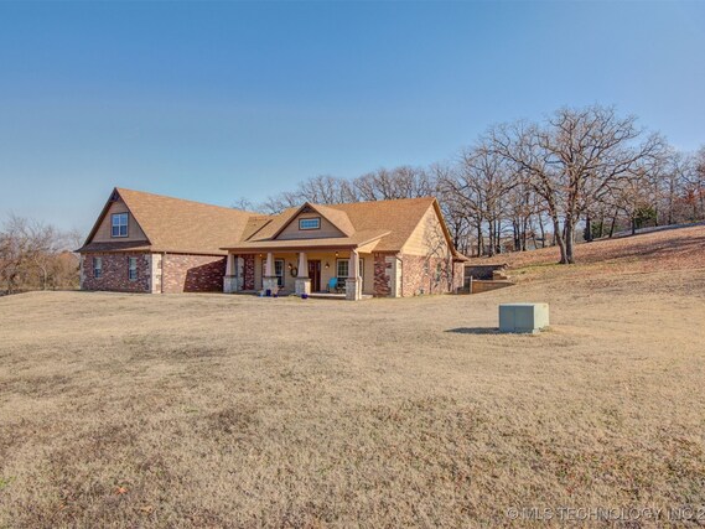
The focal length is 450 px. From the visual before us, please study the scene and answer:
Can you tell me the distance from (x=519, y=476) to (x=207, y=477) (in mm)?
2643

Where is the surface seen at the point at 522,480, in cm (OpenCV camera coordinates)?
(140, 178, 374)

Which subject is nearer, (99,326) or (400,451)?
(400,451)

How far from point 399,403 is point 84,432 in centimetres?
351

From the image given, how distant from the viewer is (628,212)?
1186 inches

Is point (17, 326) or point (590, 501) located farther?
point (17, 326)

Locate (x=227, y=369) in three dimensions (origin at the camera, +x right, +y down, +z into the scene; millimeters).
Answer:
(-2013, 1693, 7113)

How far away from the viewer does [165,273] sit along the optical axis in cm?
2577

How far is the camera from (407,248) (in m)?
24.3

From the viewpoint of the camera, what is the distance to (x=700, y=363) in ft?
23.5

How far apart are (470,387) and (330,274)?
64.9 ft

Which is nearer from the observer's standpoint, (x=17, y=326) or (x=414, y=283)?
(x=17, y=326)

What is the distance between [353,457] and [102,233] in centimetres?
2910

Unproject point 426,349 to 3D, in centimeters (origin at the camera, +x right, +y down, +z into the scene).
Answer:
(143, 165, 867)

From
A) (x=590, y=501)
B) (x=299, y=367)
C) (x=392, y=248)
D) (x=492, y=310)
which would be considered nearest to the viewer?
(x=590, y=501)

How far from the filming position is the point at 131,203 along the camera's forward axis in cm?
2692

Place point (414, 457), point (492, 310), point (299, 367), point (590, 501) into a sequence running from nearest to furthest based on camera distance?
1. point (590, 501)
2. point (414, 457)
3. point (299, 367)
4. point (492, 310)

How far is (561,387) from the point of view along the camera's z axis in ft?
19.9

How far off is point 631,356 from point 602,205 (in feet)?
80.2

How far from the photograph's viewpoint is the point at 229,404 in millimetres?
5481

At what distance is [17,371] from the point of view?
7257 mm

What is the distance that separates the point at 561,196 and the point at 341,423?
93.4 ft

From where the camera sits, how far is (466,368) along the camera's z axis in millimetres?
7161
